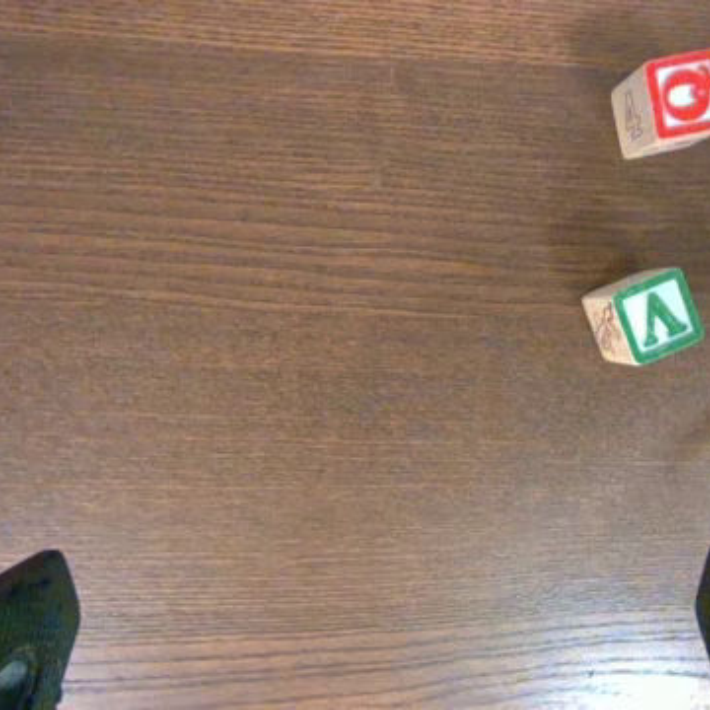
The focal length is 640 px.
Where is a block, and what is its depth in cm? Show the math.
Pixel: (673, 111)
Opposite edges: (661, 58), (679, 147)
Size in the image = sqrt((679 - 661)^2 + (147 - 58)^2) = 91 px
True size: about 3.3 cm
Distance = focal length * true size / size in the image = 640 * 3.3 / 91 = 23.2 cm
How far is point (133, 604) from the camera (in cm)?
26.5
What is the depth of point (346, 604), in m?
0.27
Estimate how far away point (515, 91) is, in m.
0.27
